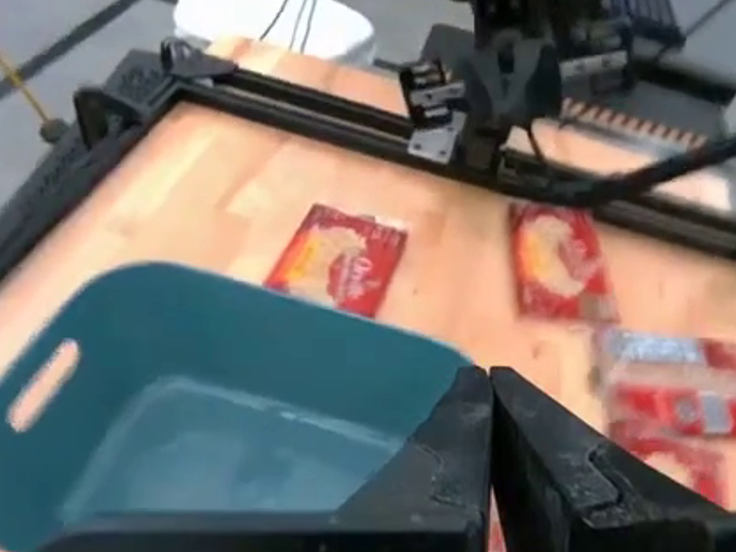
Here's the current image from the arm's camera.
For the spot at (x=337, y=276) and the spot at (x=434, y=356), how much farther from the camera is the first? 0.173 m
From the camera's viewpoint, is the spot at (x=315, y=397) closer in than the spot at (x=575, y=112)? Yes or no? Yes
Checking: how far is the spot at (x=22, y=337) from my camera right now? 0.484 m
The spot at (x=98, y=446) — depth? 0.422 m
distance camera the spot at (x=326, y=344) 0.419 m
